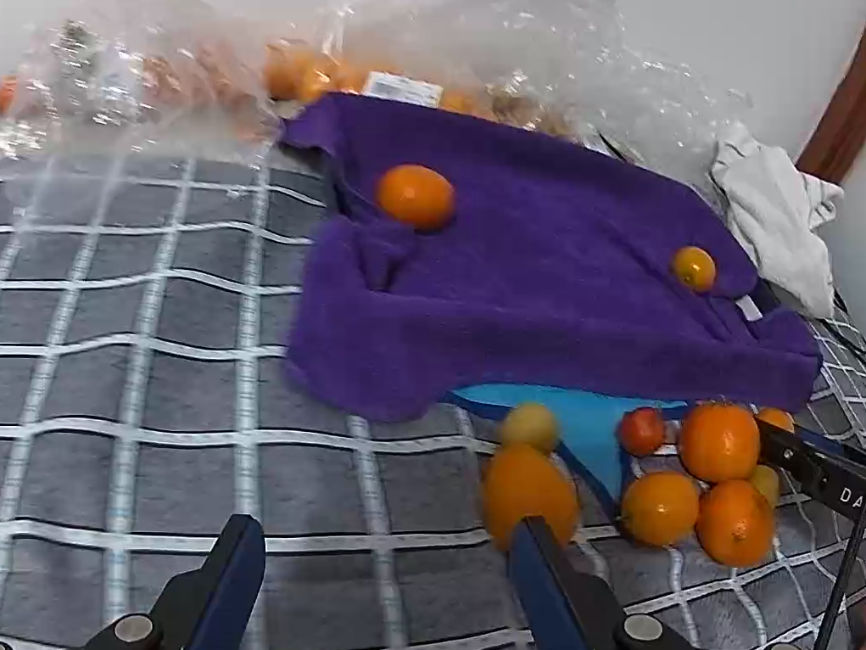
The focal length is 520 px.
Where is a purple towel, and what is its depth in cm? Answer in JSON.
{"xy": [549, 280], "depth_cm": 27.9}
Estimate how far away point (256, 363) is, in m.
0.197
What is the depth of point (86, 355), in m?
0.179
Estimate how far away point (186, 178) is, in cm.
25.6
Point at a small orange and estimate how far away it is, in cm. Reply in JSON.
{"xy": [417, 196], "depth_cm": 25.7}
